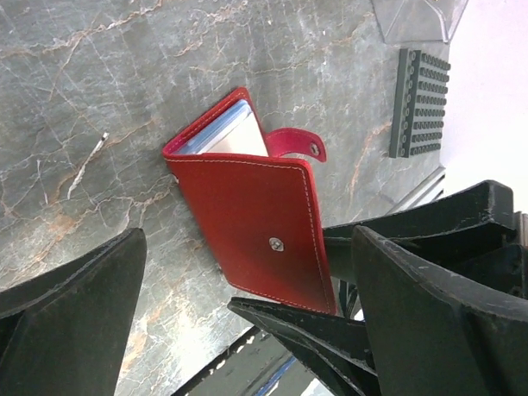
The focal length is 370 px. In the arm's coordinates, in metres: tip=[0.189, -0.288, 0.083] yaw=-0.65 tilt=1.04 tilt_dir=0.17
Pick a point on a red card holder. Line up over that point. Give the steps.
Red card holder: pixel (247, 210)
Going straight down, the gripper lands at: (139, 207)
Offset right in the image ≈ 0.032 m
Offset up in the image ≈ -0.001 m
Image right, in the arm's axes = (cos(yaw), sin(yaw)) = (cos(-0.65), sin(-0.65)) = (0.796, -0.605)
Image up, in the arm's axes = (-sin(yaw), cos(yaw)) = (0.605, 0.796)
Move = offset right * image right + offset up * image up = 0.032 * (0.796, -0.605) + (-0.001) * (0.605, 0.796) = (0.025, -0.020) m
Target = tip + move = (0.189, -0.288) + (0.025, -0.020) = (0.214, -0.308) m
Distance to move = sqrt(0.025^2 + (-0.020)^2) = 0.032 m
Lined up before moving (within 0.02 m)? 0.032 >= 0.02, so no
